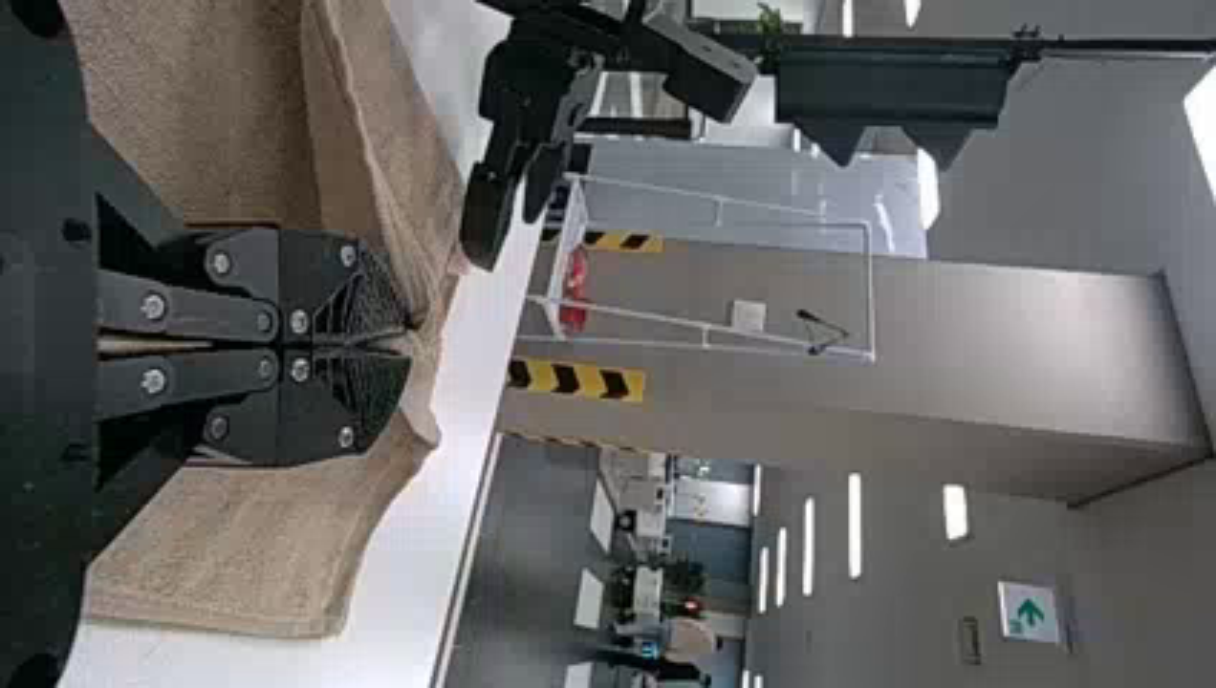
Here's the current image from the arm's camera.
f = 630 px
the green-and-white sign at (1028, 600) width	0.7 ft
